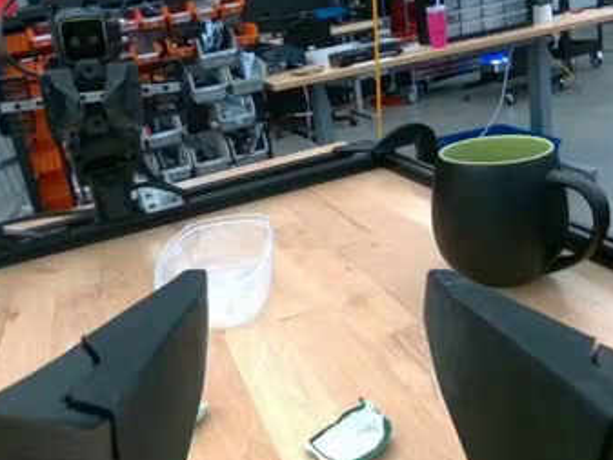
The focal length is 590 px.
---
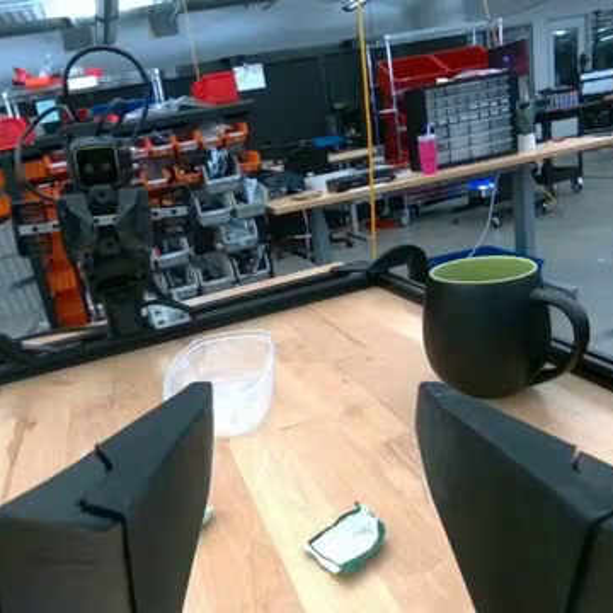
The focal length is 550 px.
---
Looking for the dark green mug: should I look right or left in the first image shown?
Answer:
Right
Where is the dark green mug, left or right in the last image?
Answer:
Right
